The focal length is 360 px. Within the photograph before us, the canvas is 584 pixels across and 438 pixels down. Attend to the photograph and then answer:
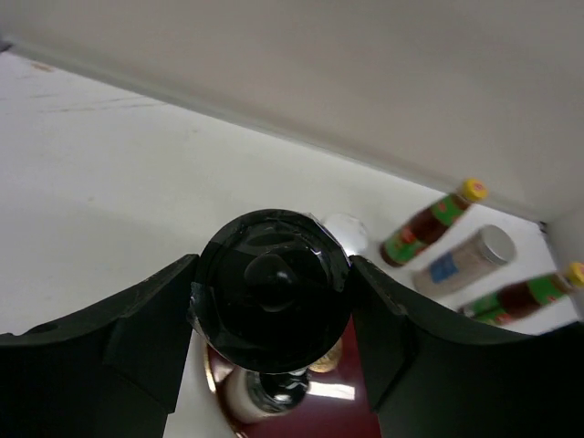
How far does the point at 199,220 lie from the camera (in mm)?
500

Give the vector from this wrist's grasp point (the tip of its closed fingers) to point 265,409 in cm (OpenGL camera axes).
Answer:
(-1.3, -14.4, -15.7)

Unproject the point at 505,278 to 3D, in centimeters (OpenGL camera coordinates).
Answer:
(41.9, -10.4, -67.2)

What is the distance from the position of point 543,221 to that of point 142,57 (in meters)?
0.936

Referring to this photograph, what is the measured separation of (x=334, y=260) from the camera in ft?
0.446

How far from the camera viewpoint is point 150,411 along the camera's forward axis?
9.6 centimetres

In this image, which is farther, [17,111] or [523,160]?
[523,160]

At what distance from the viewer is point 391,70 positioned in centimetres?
56.0

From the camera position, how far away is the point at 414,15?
48.8cm

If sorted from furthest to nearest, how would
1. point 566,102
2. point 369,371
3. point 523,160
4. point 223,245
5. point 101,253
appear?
point 523,160, point 566,102, point 101,253, point 223,245, point 369,371

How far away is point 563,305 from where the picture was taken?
0.695 meters

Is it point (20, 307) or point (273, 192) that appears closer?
point (20, 307)

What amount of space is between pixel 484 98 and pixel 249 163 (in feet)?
1.338

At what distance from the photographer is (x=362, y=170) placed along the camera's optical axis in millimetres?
691

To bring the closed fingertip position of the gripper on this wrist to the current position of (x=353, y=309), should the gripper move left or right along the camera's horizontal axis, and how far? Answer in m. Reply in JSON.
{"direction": "right", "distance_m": 0.031}

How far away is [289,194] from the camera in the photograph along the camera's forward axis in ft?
1.930

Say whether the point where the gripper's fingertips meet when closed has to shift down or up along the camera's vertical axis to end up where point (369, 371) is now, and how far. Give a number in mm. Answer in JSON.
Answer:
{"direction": "down", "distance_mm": 30}

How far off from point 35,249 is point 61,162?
0.131 meters

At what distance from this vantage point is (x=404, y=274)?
0.585 metres

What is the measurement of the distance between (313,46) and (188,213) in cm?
31.4

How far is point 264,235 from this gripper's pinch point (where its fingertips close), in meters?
0.018

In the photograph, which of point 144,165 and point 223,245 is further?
point 144,165

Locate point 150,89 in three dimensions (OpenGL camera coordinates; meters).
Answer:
(-0.232, 0.230, -0.605)

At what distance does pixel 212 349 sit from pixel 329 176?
372 mm

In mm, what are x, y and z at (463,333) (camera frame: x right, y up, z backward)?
(33, -21, -66)

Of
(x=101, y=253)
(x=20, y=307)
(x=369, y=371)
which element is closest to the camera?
(x=369, y=371)

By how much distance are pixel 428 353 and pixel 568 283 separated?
50.6 cm
